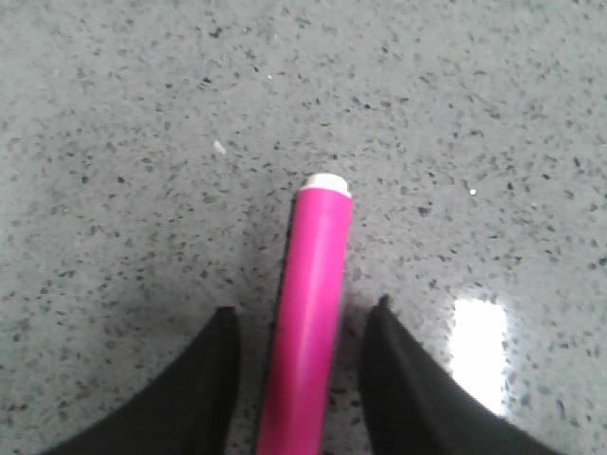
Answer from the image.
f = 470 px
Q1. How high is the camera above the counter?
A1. 0.130 m

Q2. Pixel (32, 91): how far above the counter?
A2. 0.000 m

